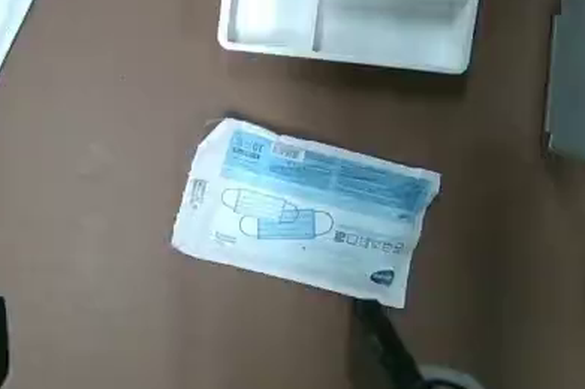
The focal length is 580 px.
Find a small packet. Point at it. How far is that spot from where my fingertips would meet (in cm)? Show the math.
Where the fingertips would meet: pixel (181, 307), depth ≈ 15.6 cm
Small packet: pixel (304, 211), depth ≈ 57.4 cm
Ahead = object depth − fingertip depth = 57.4 − 15.6 = 41.8 cm
Right of the fingertips ≈ 9.9 cm
Down from the fingertips ≈ 4.1 cm
Distance = √(ahead² + right² + down²) = √(41.8² + 9.9² + 4.1²) = 43.2 cm
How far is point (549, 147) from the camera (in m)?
0.561
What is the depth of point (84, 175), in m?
0.587
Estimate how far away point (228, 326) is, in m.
0.602
